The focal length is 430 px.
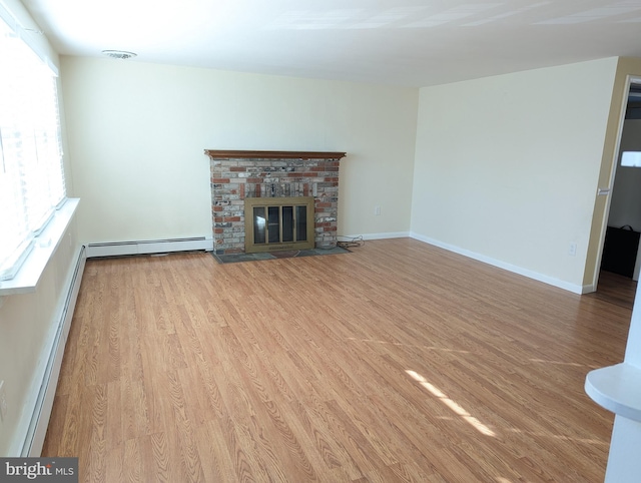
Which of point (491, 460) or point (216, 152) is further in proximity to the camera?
point (216, 152)

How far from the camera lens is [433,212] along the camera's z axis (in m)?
6.13

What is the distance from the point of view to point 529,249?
4.65m

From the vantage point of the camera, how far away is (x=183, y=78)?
493 centimetres

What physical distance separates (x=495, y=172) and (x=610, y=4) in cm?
275

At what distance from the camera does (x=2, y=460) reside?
146 centimetres

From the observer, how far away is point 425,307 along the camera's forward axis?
12.3 ft

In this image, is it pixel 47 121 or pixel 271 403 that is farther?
pixel 47 121

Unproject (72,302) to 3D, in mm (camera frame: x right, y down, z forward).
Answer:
(-1970, 482, 3387)

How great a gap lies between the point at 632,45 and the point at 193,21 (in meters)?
3.33

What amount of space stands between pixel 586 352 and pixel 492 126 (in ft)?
9.63

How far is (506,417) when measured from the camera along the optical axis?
222cm

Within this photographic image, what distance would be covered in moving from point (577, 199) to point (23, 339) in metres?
4.52

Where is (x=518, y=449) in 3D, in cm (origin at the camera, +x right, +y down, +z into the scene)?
(92, 97, 198)

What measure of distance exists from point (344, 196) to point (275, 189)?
107 cm

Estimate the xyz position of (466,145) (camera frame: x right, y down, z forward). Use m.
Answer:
(1.86, -1.22, 5.43)

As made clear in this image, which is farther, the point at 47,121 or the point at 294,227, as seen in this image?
the point at 294,227

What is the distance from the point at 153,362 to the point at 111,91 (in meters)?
3.36

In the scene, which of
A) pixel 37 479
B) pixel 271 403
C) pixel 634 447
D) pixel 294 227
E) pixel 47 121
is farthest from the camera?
pixel 294 227

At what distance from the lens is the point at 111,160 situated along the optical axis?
15.8 feet

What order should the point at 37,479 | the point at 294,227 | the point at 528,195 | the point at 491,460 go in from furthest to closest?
the point at 294,227
the point at 528,195
the point at 491,460
the point at 37,479

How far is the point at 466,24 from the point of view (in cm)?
280

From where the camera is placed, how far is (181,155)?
200 inches
